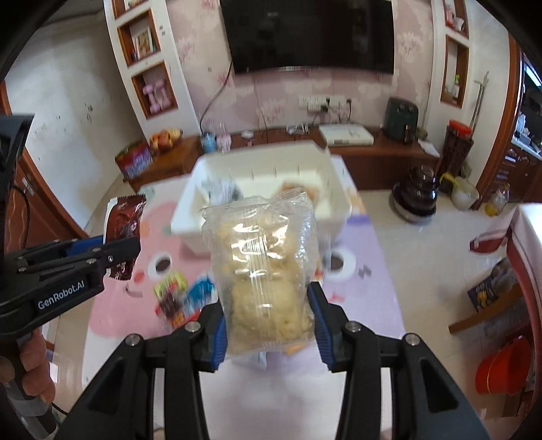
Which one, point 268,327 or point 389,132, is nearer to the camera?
point 268,327

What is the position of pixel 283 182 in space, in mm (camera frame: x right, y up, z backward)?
(29, 125, -498)

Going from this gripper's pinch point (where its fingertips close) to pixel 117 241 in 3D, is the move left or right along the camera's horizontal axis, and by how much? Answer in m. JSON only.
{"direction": "left", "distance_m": 0.120}

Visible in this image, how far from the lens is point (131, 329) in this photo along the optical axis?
306 millimetres

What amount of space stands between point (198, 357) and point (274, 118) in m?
1.537

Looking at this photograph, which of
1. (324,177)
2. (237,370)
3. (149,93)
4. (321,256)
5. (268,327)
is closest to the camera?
(268,327)

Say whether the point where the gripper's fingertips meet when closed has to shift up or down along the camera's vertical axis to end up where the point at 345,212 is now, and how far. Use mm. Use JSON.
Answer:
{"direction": "up", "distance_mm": 72}

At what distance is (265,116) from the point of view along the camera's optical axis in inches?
51.67

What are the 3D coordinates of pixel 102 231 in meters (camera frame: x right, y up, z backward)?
(-1.664, 0.015, -1.543)

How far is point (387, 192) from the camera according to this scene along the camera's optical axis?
4.406ft

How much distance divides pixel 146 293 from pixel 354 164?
4.168 ft

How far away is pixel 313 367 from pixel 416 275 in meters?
1.025

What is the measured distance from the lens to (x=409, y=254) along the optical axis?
3.366ft

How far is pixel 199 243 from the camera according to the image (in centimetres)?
35.4

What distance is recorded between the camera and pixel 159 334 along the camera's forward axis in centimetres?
30.0

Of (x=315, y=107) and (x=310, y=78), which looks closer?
(x=310, y=78)

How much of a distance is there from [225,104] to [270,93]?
1.046 feet

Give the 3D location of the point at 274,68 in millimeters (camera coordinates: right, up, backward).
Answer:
(18, 1022, -982)

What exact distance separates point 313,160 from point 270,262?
0.438 m

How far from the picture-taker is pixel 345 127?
120.9 centimetres

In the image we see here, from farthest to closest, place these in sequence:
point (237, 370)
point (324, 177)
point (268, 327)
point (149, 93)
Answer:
point (149, 93) > point (324, 177) > point (237, 370) > point (268, 327)

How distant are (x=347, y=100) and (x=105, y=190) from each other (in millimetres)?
2590

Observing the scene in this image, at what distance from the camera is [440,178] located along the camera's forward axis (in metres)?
1.088

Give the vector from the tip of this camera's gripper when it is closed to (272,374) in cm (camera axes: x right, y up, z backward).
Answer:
(0.1, -16.6, -11.9)

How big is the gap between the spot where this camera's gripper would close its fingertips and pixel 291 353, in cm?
19.3

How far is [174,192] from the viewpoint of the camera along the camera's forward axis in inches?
21.64
